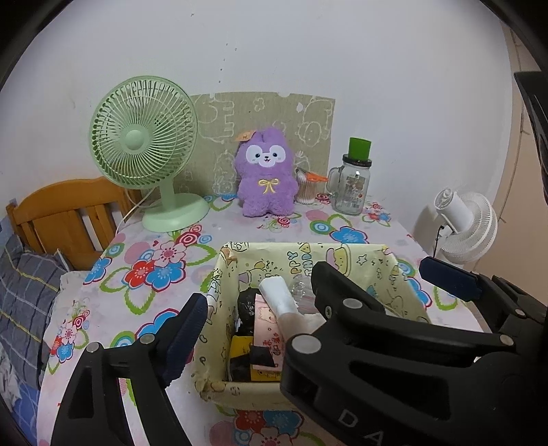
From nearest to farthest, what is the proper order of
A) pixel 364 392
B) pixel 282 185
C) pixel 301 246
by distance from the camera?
pixel 364 392
pixel 301 246
pixel 282 185

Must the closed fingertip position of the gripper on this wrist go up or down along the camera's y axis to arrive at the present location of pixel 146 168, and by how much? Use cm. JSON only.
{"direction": "up", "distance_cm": 15.8}

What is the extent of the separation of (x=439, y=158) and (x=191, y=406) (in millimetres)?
942

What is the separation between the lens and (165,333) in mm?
75

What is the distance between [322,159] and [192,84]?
1.347ft

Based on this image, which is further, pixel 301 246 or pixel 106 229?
pixel 106 229

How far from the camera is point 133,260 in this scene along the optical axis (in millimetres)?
329

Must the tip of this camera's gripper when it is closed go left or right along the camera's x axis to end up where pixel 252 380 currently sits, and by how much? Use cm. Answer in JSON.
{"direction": "left", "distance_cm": 1.9}

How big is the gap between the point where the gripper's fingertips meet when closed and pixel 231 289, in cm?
10.1

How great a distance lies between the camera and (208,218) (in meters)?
0.462

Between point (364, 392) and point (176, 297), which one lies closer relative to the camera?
point (364, 392)

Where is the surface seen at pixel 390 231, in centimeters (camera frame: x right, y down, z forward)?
(26.9, -2.0, 44.5)

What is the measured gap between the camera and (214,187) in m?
0.564

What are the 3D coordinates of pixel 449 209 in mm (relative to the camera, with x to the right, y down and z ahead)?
(565, -97, 507)

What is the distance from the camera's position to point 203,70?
1.220ft

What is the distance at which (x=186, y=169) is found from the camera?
1.711 feet

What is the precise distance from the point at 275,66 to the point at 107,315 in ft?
2.041

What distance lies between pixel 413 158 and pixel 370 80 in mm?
303

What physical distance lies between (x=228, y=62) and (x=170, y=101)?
0.248 metres

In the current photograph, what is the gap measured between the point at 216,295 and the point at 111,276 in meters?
0.274

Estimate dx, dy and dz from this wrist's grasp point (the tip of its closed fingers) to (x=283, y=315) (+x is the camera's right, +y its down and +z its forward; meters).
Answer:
(0.006, 0.031, 0.045)

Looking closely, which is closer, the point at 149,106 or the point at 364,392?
the point at 364,392

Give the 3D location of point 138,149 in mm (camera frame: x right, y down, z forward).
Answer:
(-226, -148, 269)

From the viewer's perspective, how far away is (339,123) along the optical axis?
0.497 meters

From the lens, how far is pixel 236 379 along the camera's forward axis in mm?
144

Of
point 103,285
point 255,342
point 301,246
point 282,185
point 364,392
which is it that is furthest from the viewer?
point 282,185

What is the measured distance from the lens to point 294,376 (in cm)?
5.0
